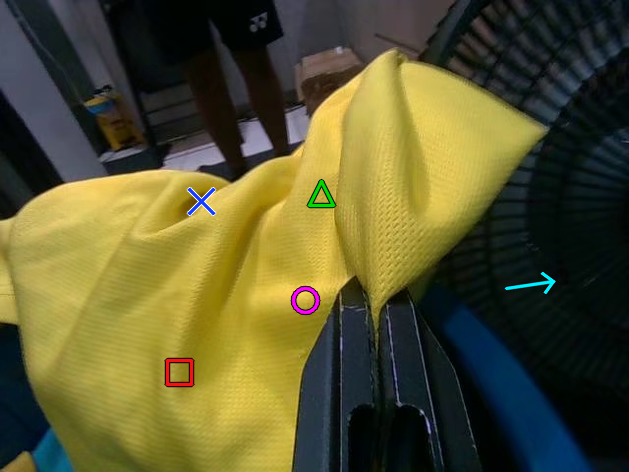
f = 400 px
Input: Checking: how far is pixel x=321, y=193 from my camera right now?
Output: Its depth is about 13.1 cm.
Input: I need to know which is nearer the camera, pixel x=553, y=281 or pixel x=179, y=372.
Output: Pretty sure it's pixel x=179, y=372.
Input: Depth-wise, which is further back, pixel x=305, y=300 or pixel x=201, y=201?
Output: Pixel x=201, y=201.
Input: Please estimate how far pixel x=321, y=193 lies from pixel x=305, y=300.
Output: Estimated: 3.5 cm.
